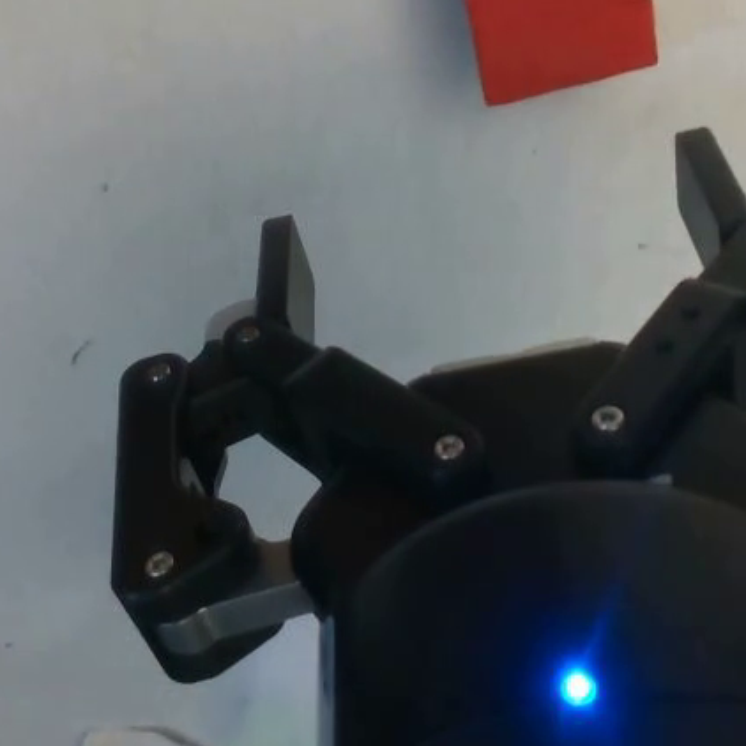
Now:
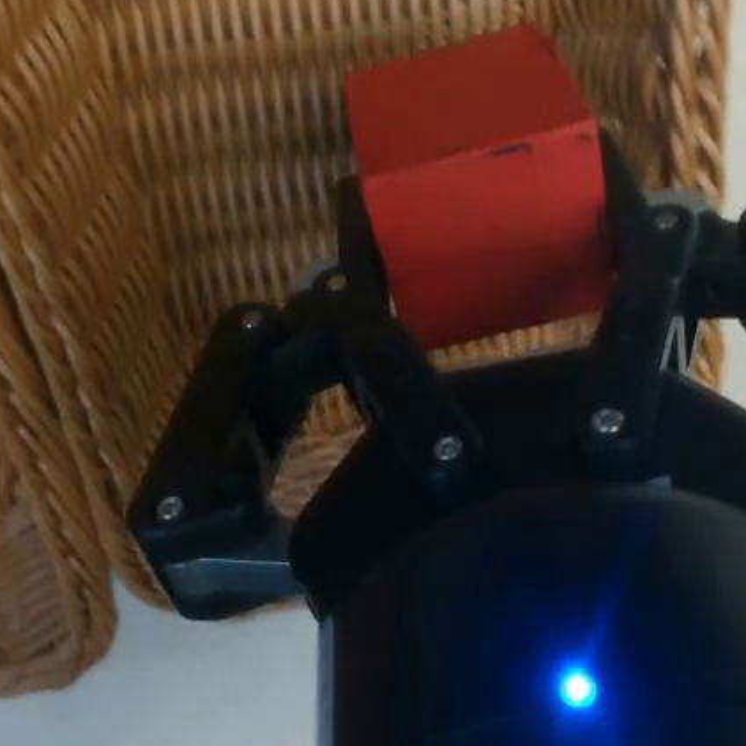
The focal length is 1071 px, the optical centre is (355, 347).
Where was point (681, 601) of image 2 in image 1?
on the gripper
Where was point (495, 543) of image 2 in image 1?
on the gripper
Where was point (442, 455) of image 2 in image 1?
moved
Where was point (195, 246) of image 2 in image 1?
out of view
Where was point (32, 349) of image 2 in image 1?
out of view
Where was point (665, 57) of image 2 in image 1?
out of view
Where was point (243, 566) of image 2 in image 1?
moved
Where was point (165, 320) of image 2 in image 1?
out of view
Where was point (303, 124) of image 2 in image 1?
out of view
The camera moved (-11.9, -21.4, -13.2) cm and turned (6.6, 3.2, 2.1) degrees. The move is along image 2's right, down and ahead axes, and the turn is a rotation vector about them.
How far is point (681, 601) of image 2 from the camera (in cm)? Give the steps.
Match in image 1: it moves with the camera, so can't triangulate
Depth by eye ≈ 10.7 cm
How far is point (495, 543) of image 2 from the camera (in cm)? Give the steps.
Match in image 1: it moves with the camera, so can't triangulate
Depth by eye ≈ 11.7 cm
